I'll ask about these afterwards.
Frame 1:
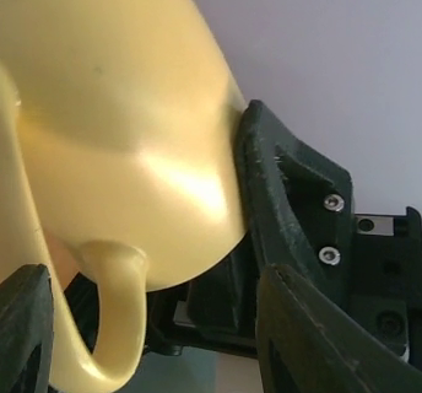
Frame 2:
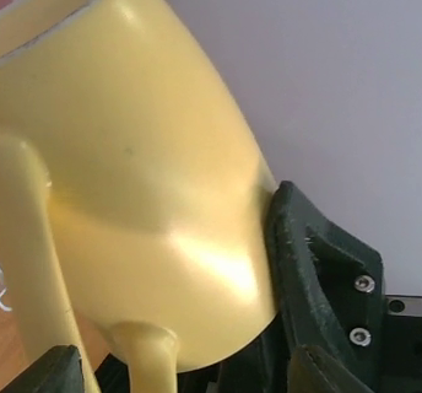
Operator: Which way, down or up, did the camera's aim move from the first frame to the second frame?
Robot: Up
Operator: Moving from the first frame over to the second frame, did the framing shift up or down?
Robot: Up
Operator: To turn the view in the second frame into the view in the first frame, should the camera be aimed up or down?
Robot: Down
